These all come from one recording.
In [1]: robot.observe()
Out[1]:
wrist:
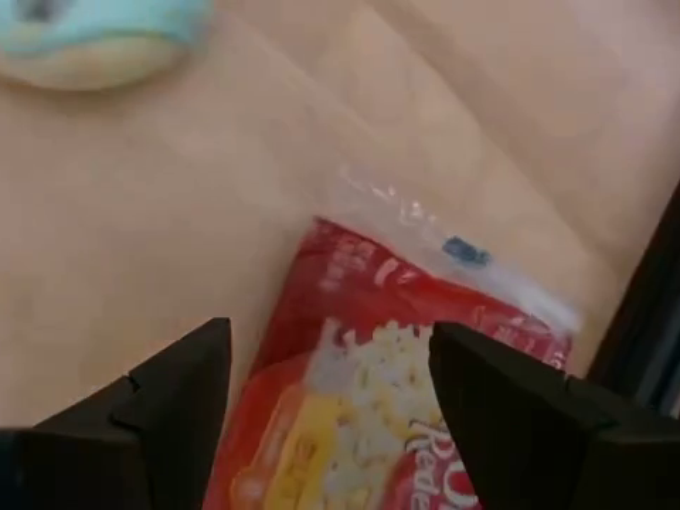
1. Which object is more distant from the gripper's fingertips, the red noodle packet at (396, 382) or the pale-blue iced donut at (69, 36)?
pale-blue iced donut
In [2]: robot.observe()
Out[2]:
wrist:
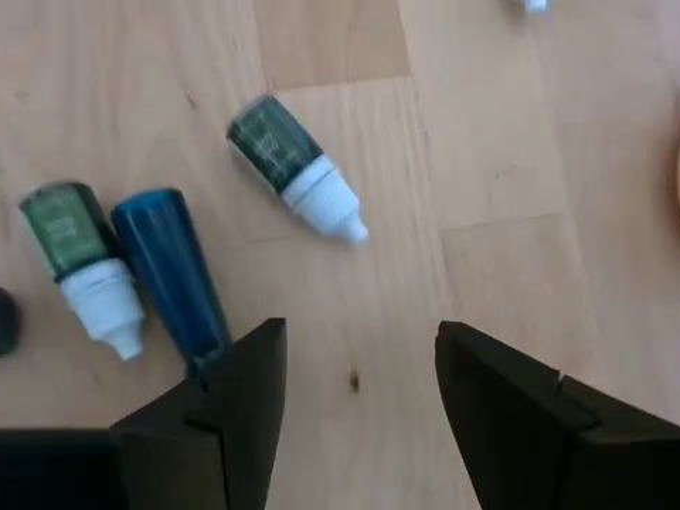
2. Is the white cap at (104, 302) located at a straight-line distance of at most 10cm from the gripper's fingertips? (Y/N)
Y
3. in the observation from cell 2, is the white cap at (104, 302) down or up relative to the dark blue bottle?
down
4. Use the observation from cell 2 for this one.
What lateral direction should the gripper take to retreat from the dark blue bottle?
right
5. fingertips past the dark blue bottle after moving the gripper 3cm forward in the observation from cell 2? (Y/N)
Y
